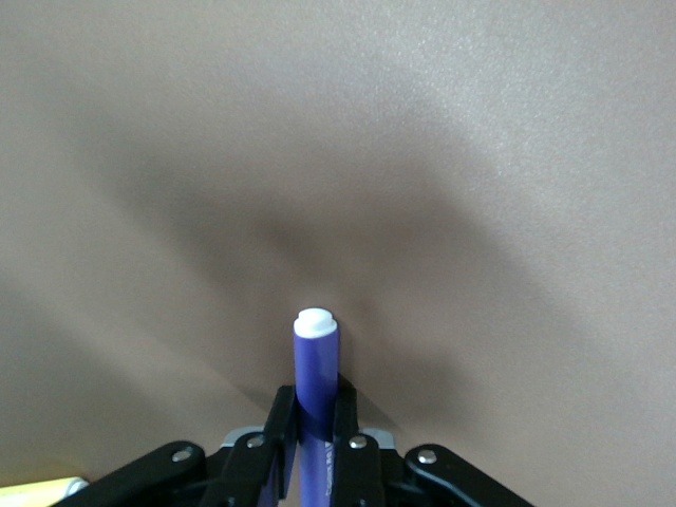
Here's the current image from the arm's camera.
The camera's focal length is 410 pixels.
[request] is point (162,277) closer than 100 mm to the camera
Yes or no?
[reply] No
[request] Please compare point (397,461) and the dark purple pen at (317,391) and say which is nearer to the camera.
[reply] Point (397,461)
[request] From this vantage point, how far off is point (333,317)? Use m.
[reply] 0.145 m
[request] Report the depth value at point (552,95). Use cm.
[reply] 11.7 cm
